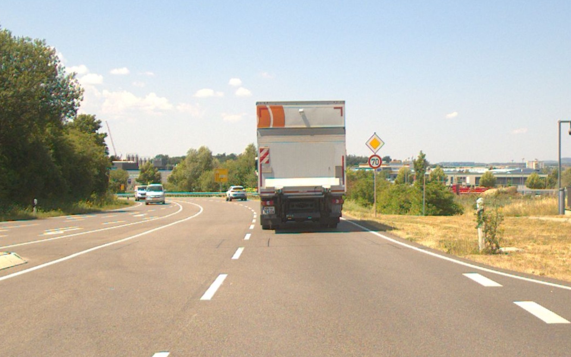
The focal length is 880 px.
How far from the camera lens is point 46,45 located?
6088 centimetres

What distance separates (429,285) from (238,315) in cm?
330

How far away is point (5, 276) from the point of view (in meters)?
13.7

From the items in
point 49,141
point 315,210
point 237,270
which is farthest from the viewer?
point 49,141

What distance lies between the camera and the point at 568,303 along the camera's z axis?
9.82 m

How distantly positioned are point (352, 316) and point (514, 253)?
304 inches

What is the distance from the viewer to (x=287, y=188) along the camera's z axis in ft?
80.5

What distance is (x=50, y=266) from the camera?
15233mm

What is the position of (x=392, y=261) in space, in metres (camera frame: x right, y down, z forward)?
(1.85, 1.36, 15.08)

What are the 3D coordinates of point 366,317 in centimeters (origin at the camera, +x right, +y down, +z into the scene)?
(85, 138, 911)

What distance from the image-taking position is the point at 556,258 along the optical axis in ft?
50.2

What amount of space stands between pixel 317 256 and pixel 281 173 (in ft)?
28.0

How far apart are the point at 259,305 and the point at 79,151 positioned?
7143 cm

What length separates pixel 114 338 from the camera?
8.14 m

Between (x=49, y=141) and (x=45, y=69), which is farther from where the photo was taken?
(x=49, y=141)

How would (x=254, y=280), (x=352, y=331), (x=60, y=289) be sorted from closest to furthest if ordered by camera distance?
1. (x=352, y=331)
2. (x=60, y=289)
3. (x=254, y=280)

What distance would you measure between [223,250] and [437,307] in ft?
30.2

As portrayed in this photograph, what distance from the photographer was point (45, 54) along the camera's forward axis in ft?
201

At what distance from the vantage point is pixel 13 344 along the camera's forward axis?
7888 mm

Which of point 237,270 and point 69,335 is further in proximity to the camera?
point 237,270

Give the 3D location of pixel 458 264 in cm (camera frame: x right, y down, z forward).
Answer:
(286, 135, 1431)

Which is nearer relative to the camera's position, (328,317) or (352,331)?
(352,331)

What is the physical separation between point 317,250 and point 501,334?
32.0 ft
